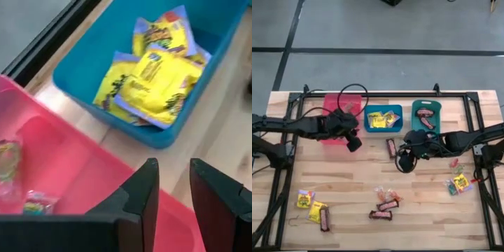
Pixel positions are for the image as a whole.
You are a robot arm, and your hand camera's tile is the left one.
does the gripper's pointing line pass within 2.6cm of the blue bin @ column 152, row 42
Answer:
no
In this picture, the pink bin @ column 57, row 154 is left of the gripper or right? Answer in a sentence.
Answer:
To bring the tool in line with the pink bin @ column 57, row 154, nudge it left.
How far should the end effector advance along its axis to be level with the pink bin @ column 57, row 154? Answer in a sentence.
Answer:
Only counting the approach direction, the pink bin @ column 57, row 154 is forward of the fingertip plane by 12.6cm.
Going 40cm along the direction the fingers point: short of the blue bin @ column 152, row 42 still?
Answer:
no
